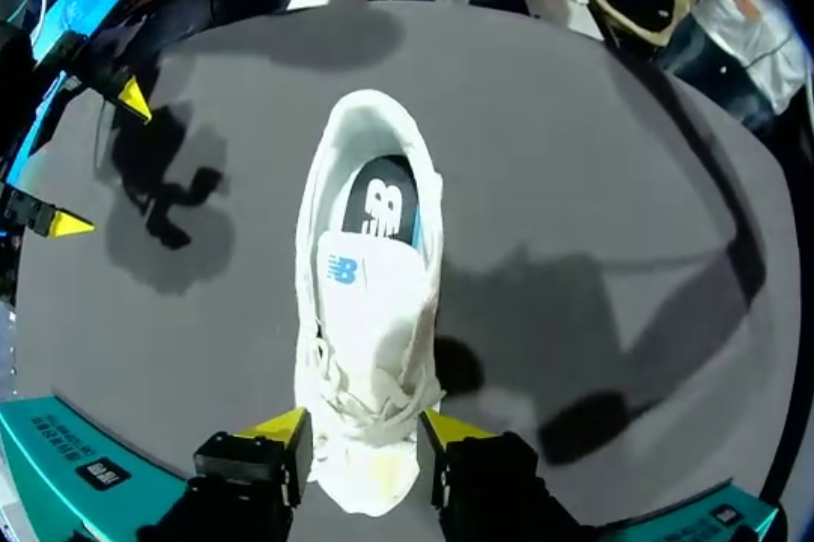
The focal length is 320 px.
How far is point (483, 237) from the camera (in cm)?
25.3
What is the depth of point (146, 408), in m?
0.281
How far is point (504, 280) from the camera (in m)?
0.249
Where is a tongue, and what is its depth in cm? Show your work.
Location: (358, 304)
Opposite edges: (373, 237), (373, 407)
Size in pixels = 407 - 237 = 170 px
Physical size ~ 9.9 cm
Depth = focal length * physical size / size in pixels = 320 * 9.9 / 170 = 18.6 cm
